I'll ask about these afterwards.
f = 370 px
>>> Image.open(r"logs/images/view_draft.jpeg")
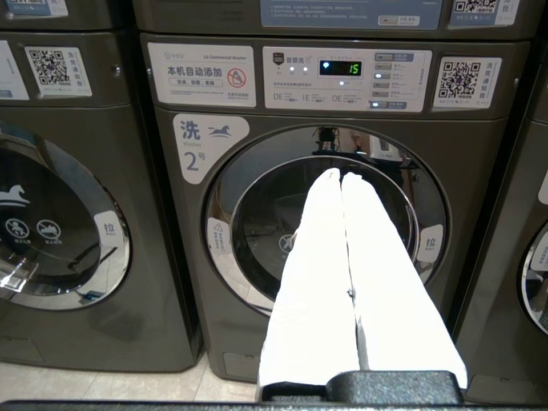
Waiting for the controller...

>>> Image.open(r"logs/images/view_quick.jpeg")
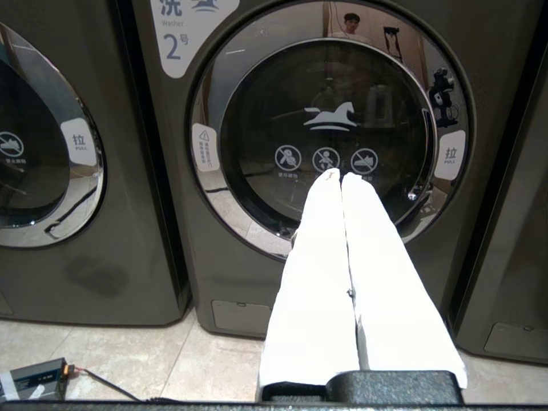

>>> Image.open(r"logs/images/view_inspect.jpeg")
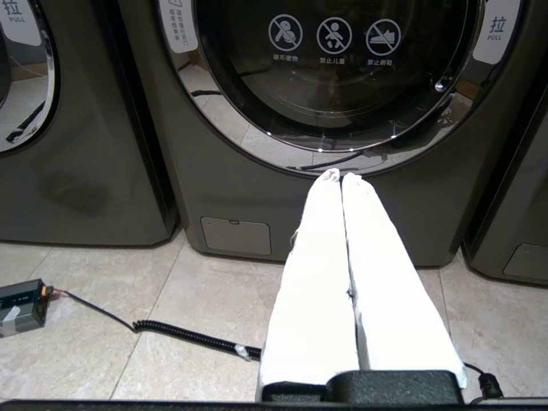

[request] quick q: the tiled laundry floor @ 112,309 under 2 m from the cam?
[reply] Yes.
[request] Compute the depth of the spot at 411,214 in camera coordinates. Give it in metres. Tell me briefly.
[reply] Looks like 0.768 m.
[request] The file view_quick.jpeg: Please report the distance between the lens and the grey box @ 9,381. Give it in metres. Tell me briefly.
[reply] Around 0.917 m.
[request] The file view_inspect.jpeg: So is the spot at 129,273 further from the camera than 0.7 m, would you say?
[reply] Yes.
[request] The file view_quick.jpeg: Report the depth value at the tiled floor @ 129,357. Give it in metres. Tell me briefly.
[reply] I'd say 1.006 m.
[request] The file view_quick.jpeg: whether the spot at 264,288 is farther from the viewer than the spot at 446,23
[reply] Yes.
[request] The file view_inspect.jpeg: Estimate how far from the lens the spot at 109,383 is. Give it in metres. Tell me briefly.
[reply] The camera is 0.746 m from the spot at 109,383.
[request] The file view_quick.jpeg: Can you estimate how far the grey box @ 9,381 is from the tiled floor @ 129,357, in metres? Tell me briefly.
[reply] approx 0.252 m
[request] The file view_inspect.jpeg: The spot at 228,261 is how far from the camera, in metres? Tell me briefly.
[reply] I'd say 0.950 m.
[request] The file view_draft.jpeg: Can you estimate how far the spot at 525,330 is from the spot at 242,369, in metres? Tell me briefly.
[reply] My estimate is 0.767 m.
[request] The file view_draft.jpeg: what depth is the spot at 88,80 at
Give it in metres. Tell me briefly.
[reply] Close to 0.719 m.
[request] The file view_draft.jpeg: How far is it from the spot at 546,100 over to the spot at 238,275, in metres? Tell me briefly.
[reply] Estimated: 0.717 m.
